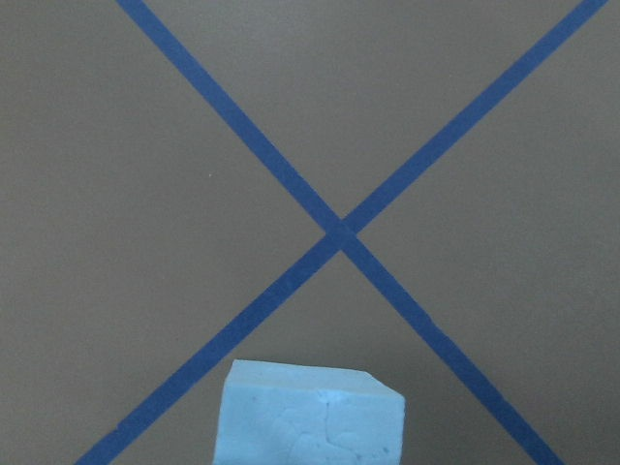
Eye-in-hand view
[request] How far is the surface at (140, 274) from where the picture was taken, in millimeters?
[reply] 205 mm
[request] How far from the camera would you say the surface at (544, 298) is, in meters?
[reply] 0.225 m
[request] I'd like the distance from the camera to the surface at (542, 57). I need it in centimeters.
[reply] 24.4 cm
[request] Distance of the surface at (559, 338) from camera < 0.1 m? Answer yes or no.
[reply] no
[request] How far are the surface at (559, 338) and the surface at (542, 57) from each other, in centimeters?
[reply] 15.0 cm
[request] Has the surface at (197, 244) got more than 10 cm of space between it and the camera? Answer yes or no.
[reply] yes
